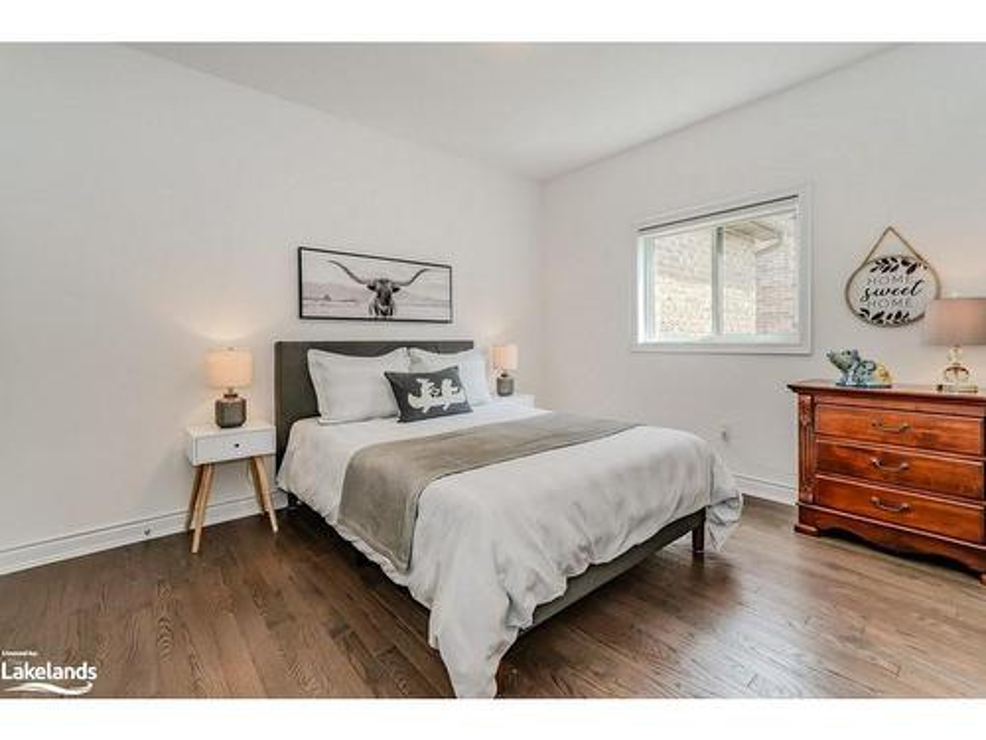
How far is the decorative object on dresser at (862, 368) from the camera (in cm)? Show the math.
Edge pixels: (826, 354), (891, 384)
Real size ≈ 39.0 cm
Size in pixels = √((891 − 826)² + (384 − 354)²) = 72 px
Focal length ≈ 470 px
Distance = focal length × real size / size in pixels = 470 × 39.0 / 72 = 254.6 cm
